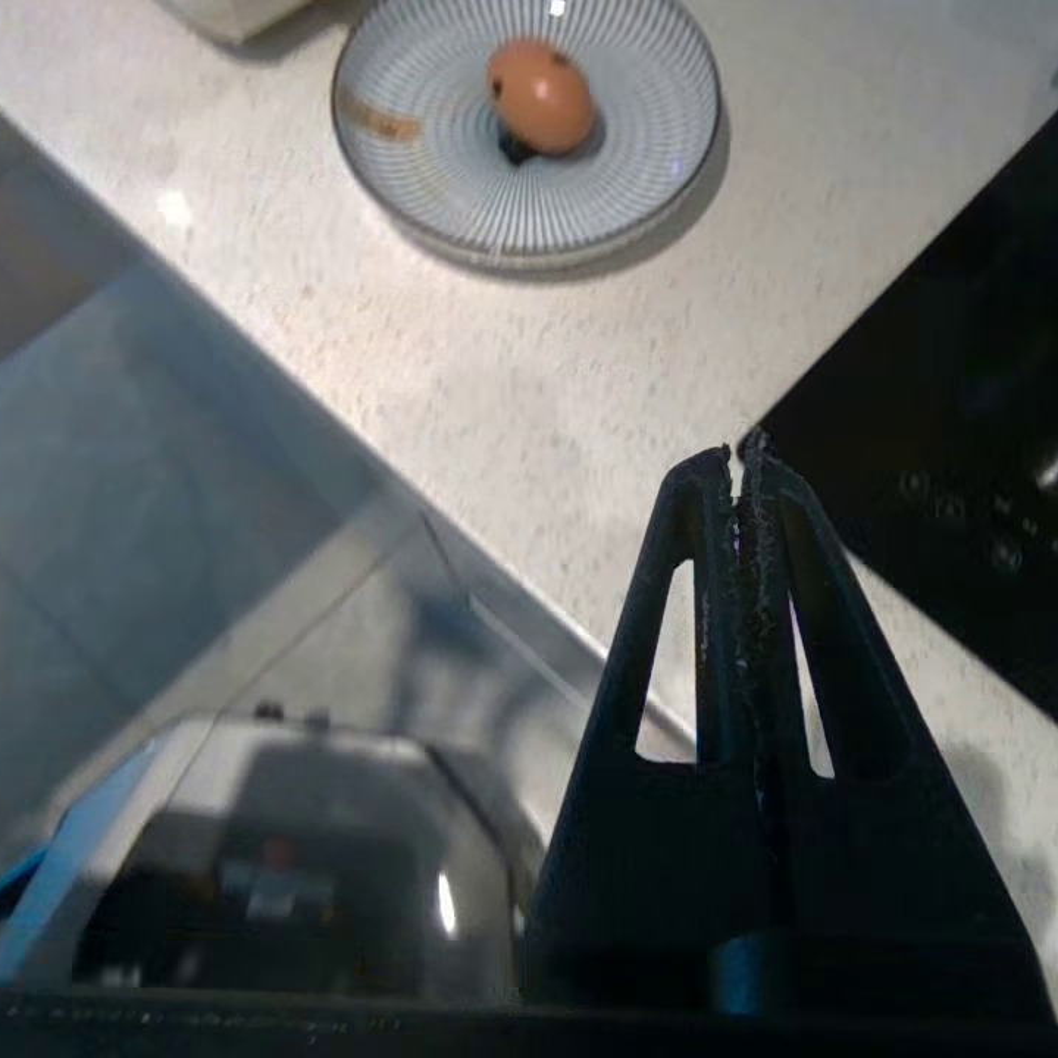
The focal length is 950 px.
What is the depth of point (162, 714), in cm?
118.7
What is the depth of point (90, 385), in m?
1.349
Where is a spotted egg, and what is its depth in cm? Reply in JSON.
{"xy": [538, 94], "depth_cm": 42.3}
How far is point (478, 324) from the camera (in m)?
0.435
